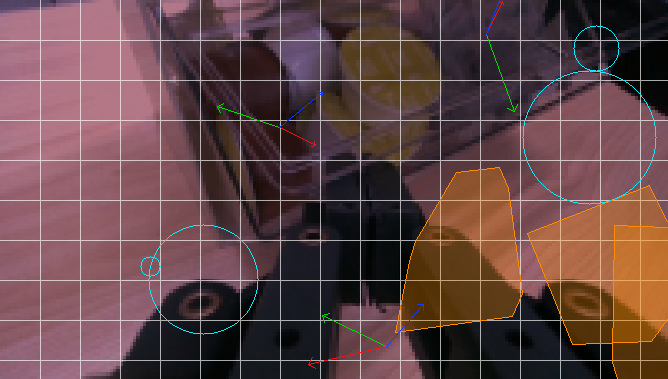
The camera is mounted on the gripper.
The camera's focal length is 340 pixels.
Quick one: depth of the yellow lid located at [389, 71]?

Maybe 6.5 inches.

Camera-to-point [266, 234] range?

4.8 inches, roughly.

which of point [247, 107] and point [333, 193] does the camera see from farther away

That would be point [247, 107].

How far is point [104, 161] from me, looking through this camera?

8.7 inches from the camera.

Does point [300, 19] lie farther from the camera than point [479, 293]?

yep

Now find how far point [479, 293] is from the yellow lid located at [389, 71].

The distance is about 5.0 inches.

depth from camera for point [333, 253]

Looks like 2.9 inches.

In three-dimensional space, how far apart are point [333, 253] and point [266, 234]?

They're about 2.2 inches apart.

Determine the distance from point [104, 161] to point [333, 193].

I'd say 7.7 inches.

